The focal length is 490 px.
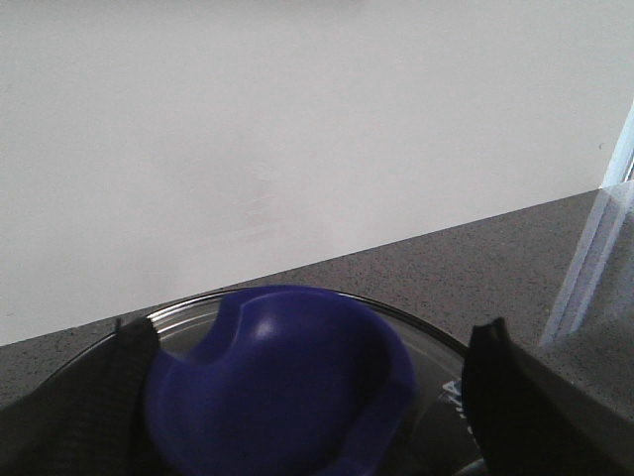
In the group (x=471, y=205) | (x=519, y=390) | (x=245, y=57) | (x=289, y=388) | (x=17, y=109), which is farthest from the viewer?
(x=471, y=205)

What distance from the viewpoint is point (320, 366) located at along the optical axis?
12.4 centimetres

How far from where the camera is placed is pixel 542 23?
0.47 m

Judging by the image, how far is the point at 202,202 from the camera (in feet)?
1.28

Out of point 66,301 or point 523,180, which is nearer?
point 66,301

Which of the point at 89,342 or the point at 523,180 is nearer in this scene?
the point at 89,342

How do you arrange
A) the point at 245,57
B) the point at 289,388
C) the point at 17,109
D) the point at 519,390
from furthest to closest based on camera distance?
1. the point at 245,57
2. the point at 17,109
3. the point at 289,388
4. the point at 519,390

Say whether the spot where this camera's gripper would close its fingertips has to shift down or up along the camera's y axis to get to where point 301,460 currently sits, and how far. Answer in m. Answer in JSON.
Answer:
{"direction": "down", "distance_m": 0.019}

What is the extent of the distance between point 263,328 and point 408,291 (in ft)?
1.07

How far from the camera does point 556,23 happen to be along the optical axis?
0.48 m

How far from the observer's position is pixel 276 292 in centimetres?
13.3

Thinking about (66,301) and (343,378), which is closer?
(343,378)

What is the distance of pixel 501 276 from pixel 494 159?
0.441 ft

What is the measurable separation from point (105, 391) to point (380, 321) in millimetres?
70

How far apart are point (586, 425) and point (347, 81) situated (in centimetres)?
35.7

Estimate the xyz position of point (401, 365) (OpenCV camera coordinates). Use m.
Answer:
(0.020, 0.035, 0.117)

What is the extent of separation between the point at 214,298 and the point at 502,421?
13.2 centimetres

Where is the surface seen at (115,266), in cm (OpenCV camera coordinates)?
(-15.6, 3.7, 37.9)

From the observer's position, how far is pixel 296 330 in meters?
0.13

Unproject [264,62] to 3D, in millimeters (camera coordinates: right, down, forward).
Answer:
(-39, -114, 361)

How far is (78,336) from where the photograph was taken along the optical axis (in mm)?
372

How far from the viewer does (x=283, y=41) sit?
361 millimetres

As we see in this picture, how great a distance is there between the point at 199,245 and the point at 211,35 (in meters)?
0.17

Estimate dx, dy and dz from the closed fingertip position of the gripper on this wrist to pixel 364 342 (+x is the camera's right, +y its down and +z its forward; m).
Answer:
(0.012, -0.001, 0.009)

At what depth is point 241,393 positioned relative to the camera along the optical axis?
0.382 feet

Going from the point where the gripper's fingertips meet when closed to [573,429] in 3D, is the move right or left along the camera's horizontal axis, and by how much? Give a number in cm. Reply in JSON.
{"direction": "right", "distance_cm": 3.9}

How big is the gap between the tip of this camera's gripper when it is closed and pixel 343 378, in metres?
0.01
